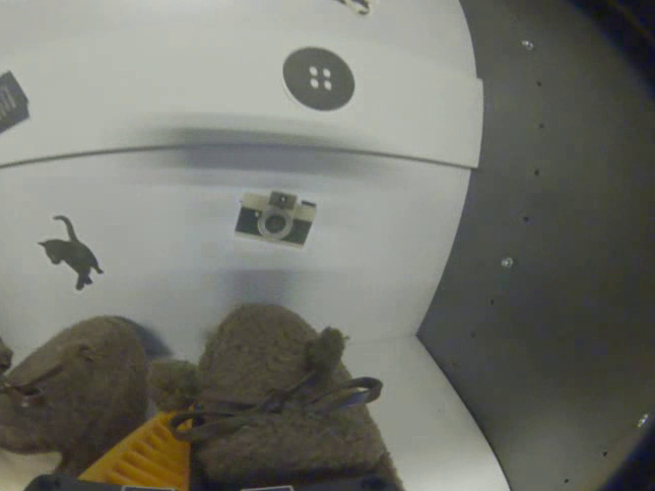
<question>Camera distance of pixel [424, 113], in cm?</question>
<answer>about 18.9 cm</answer>
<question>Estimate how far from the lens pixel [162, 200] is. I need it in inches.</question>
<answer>about 6.3 in</answer>
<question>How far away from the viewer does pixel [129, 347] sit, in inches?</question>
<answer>about 5.9 in</answer>
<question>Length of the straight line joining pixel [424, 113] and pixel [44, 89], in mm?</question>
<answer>about 215 mm</answer>
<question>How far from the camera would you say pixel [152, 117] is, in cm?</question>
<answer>about 13.9 cm</answer>
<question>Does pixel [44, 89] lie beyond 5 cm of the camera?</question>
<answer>yes</answer>
